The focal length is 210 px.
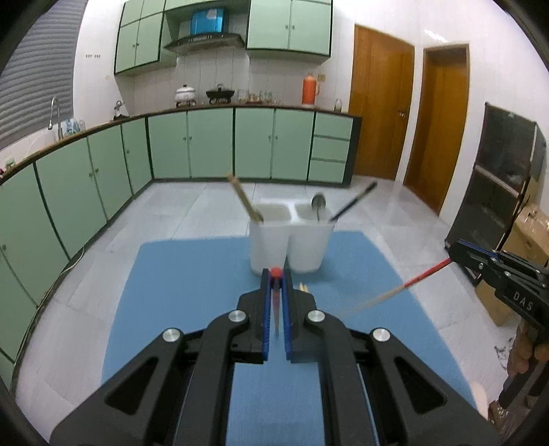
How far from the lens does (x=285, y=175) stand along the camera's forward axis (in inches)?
80.91

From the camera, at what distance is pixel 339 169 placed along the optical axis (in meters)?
2.014

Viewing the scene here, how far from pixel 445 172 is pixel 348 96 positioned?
56.64 inches

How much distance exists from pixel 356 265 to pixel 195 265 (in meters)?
0.341

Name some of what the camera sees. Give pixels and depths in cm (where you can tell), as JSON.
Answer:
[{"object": "ladle", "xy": [318, 202], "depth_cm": 38.6}, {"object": "chopstick", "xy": [275, 272]}, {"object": "blue table", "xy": [192, 292], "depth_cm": 34.4}, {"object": "wooden utensil", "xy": [243, 201], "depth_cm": 28.5}, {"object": "dark-handled utensil", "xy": [353, 202], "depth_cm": 31.9}, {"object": "white double utensil holder", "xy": [288, 247], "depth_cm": 38.1}]

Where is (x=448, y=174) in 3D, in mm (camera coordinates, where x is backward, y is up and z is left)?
(-1718, 561, -1922)

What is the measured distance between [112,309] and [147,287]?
2.495ft

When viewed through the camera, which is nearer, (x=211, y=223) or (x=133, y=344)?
(x=133, y=344)

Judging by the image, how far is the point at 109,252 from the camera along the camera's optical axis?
1.073 m

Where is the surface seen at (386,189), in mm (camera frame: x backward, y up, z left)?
(-2264, 422, -1331)

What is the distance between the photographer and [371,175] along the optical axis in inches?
103.13

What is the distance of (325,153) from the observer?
192.5 cm

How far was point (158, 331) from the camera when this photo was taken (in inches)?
10.49

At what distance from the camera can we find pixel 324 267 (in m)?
0.423

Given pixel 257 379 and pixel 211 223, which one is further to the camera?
pixel 211 223

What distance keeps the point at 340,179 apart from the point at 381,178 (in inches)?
38.36

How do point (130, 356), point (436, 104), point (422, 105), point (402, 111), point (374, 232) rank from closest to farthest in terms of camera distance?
point (130, 356) < point (374, 232) < point (436, 104) < point (422, 105) < point (402, 111)

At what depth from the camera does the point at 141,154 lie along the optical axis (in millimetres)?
1702
